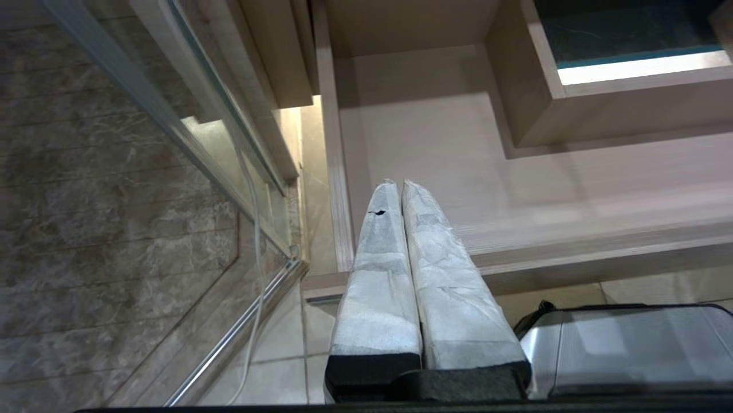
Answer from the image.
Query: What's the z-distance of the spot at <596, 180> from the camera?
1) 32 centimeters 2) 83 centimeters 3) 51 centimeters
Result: 3)
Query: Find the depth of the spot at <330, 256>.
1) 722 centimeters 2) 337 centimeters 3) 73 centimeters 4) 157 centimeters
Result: 3)
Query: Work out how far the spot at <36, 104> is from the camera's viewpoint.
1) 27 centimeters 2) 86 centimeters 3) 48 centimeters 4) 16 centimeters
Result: 2)
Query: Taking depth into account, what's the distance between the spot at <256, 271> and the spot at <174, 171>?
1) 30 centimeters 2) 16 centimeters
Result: 1)
